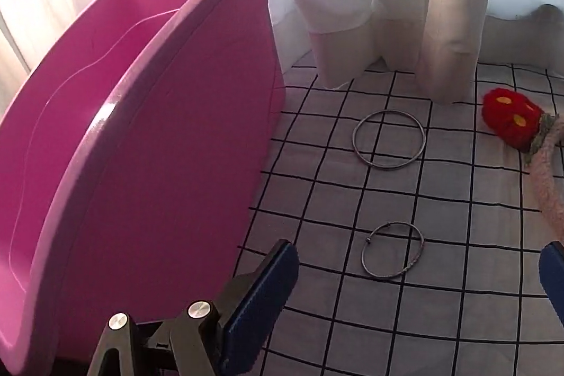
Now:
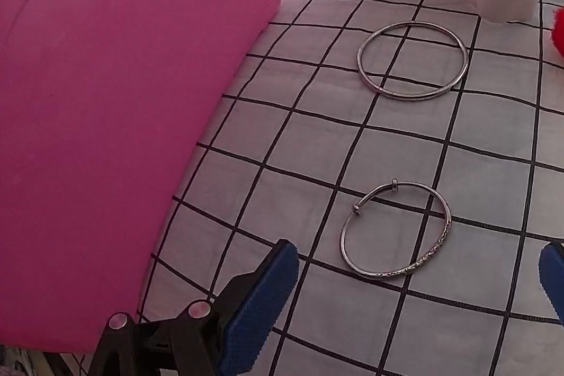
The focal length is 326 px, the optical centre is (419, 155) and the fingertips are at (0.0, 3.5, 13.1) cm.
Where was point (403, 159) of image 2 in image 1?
[392, 208]
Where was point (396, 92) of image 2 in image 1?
[381, 164]
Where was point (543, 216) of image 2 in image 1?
[479, 233]
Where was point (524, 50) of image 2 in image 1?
[463, 124]
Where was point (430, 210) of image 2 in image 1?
[411, 236]
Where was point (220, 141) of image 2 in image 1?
[266, 205]
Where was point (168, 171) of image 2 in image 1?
[231, 226]
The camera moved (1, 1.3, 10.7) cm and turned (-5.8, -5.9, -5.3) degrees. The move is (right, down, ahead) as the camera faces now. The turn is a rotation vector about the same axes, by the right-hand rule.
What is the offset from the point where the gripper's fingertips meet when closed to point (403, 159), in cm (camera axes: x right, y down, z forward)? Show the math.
Same point in image 1: (392, 208)
Lens distortion: too large to triangulate
Depth by eye: about 16.2 cm
Right of the camera = (x - centre x) * depth / focal length = (403 - 419) * 16.2 / 326 = -0.8 cm
Down from the camera = (y - centre y) * depth / focal length = (159 - 155) * 16.2 / 326 = 0.2 cm
From the fingertips = (right, down, depth) - fingertips = (-0.8, 0.2, 16.2) - (0.0, 3.5, 13.1) = (-0.8, -3.3, 3.1) cm
Would the fingertips close on that exact spot? no
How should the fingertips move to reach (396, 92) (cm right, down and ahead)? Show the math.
Same point in image 1: (381, 164)
Lens distortion: small
With the camera's turn undone = (381, 164) rotated by (5.8, 5.9, 5.3) degrees = (416, 129)
Parallax in y = 129 - 92 = 37 px
Pixels from centre = 129 - 155 = -26 px
Depth = (focal length * move down - pixels from centre * move ahead) / parallax = (326 * 1.3 - (-26) * 10.7) / 37 = (423.8 - (-278.2)) / 37 = 702 / 37 = 19.0 cm
Right of the camera = (x - centre x) * depth / focal length = (396 - 419) * 19.0 / 326 = -1.3 cm
Down from the camera = (y - centre y) * depth / focal length = (92 - 155) * 19.0 / 326 = -3.7 cm
From the fingertips = (right, down, depth) - fingertips = (-1.3, -3.7, 19.0) - (0.0, 3.5, 13.1) = (-1.3, -7.2, 5.9) cm
Would the fingertips close on that exact spot? no
